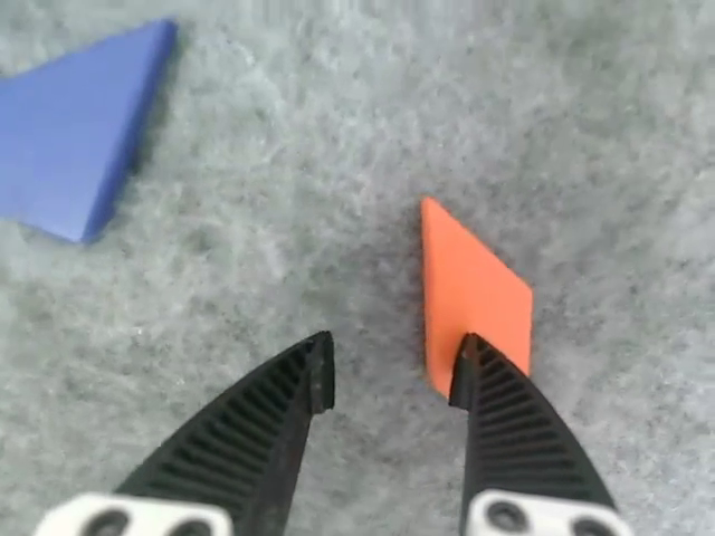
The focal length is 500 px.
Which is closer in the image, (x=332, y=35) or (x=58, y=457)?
(x=332, y=35)

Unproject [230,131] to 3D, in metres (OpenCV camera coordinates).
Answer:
(-0.030, -0.030, 0.112)

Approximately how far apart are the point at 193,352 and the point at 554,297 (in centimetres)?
9.5

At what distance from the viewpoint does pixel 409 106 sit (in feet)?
0.377

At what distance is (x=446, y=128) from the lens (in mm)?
117

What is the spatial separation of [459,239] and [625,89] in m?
0.052

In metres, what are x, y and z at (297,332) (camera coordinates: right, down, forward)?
(-0.018, 0.016, 0.129)

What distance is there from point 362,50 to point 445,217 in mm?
42

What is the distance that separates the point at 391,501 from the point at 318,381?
0.184 ft

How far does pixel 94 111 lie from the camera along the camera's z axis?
0.337ft

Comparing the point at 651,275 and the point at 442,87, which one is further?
the point at 651,275

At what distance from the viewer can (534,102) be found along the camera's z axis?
118 millimetres

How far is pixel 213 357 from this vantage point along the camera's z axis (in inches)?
5.06

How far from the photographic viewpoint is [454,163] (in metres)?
0.120

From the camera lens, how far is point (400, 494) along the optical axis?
0.488 feet

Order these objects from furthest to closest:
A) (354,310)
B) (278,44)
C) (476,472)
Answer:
1. (354,310)
2. (278,44)
3. (476,472)

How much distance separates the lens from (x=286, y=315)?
127mm

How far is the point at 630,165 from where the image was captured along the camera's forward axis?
125 millimetres

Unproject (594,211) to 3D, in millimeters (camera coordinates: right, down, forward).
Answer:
(57, -14, 128)

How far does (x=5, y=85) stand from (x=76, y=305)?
0.050 metres

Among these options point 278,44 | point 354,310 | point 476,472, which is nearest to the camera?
point 476,472
